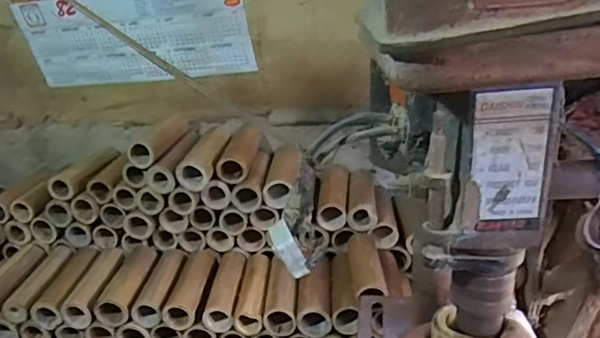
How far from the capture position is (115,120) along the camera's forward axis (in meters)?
1.127

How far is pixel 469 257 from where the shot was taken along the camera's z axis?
0.347m

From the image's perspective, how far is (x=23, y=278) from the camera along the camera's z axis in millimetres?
908

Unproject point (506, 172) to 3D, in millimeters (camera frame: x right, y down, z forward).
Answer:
(121, 3, 318)

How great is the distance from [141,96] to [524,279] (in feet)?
2.701

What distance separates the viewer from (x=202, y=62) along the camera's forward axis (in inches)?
39.79

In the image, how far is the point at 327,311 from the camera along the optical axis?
31.73 inches

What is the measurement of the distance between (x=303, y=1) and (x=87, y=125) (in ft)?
1.850

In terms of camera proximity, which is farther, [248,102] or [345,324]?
[248,102]

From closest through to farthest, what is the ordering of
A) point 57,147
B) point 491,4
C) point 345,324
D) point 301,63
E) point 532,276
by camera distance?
point 491,4 < point 345,324 < point 532,276 < point 301,63 < point 57,147

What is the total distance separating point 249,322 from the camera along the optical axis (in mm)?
823

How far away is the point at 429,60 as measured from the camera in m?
0.262

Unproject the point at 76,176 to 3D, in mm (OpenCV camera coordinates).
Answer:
(-436, 15, 972)

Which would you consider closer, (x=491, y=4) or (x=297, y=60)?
(x=491, y=4)

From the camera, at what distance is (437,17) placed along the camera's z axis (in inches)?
9.90

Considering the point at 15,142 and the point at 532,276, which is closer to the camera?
the point at 532,276

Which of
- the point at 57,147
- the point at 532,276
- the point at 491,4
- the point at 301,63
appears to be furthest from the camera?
the point at 57,147

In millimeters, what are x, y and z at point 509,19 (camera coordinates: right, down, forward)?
(95, -68, 250)

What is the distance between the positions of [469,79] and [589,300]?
22.54 inches

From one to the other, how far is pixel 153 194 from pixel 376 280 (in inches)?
16.76

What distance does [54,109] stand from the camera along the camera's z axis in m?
1.137

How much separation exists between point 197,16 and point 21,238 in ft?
1.856

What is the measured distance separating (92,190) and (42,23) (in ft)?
1.148
